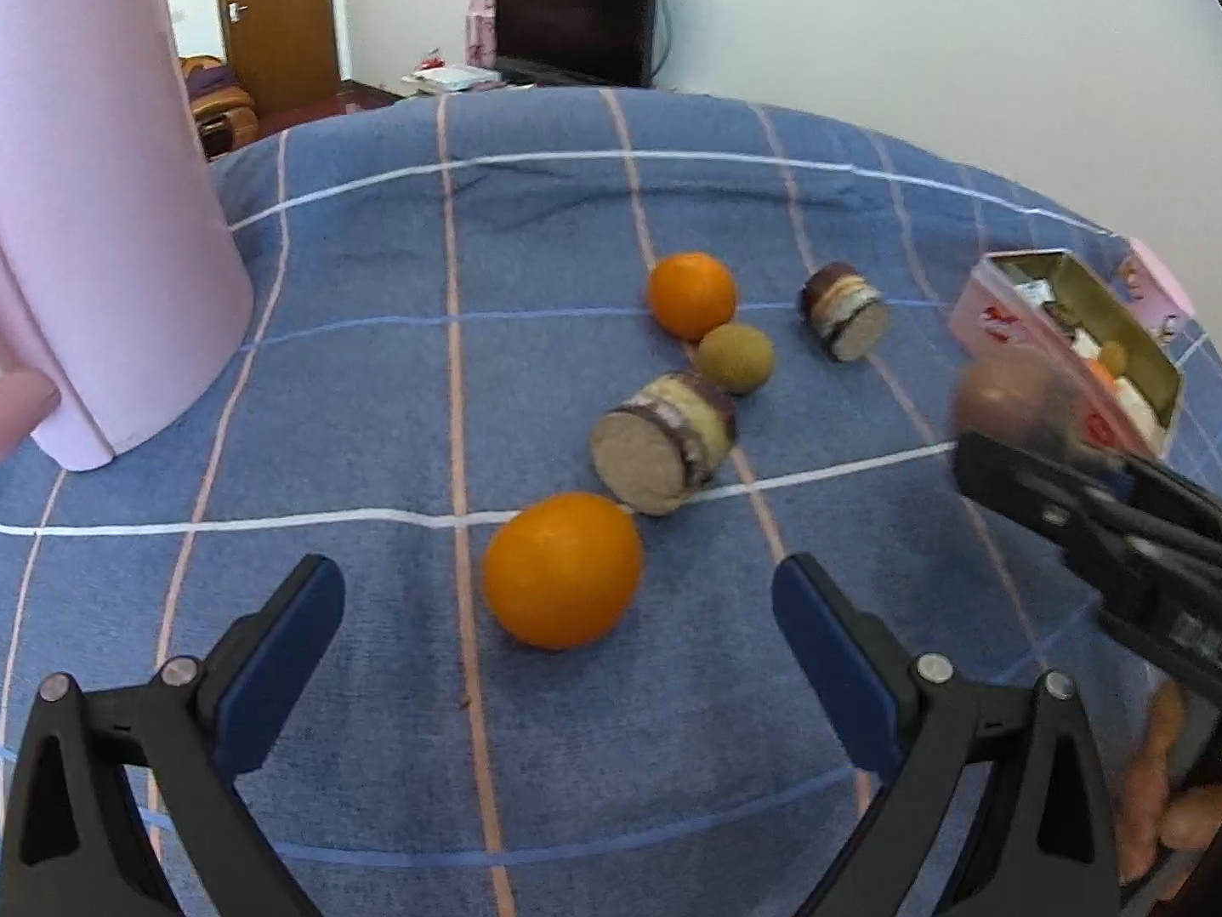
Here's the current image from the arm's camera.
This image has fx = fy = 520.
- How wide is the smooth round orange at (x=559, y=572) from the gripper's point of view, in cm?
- About 3.8 centimeters.
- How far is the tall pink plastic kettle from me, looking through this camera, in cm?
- About 13.1 centimeters.
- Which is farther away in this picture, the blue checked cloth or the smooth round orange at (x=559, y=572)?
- The blue checked cloth.
